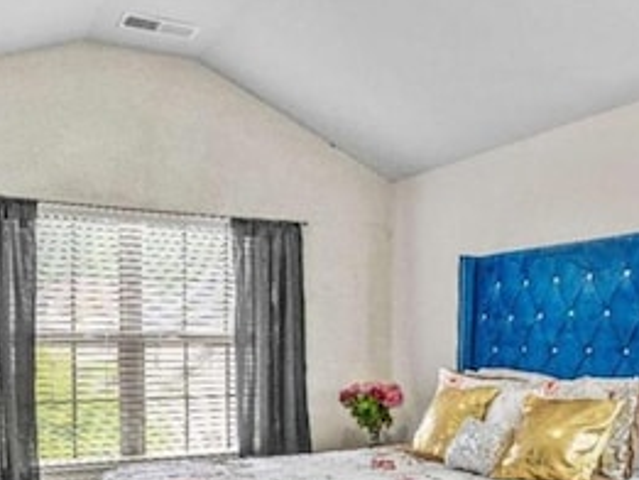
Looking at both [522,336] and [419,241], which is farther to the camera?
[419,241]

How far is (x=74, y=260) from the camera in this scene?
4708mm

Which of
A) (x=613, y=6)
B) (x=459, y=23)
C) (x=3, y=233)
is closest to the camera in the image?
(x=613, y=6)

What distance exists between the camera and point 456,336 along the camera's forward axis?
4.69 meters

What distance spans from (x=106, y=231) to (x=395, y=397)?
1866mm

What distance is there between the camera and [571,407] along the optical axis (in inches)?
117

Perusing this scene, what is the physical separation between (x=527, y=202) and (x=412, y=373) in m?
1.49

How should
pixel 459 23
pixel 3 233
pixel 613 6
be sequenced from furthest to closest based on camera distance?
pixel 3 233 → pixel 459 23 → pixel 613 6

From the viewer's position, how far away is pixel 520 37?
137 inches

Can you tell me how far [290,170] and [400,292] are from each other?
1.05 meters

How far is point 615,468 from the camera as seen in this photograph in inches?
114

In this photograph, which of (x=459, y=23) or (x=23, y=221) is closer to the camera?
(x=459, y=23)

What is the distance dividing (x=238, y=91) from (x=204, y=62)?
251 millimetres

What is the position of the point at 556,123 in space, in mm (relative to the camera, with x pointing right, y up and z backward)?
(1192, 583, -3973)

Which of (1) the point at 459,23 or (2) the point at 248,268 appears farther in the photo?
(2) the point at 248,268

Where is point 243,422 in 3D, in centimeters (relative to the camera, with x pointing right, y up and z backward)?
(-44, -109, -482)

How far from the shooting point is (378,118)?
4716 millimetres

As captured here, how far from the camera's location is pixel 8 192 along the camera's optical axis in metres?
4.59

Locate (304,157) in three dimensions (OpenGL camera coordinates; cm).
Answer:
(-7, 50, -524)

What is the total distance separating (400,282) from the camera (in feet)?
17.5

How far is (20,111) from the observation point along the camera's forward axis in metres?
4.65

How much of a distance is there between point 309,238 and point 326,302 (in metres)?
0.42

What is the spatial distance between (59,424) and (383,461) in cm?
199
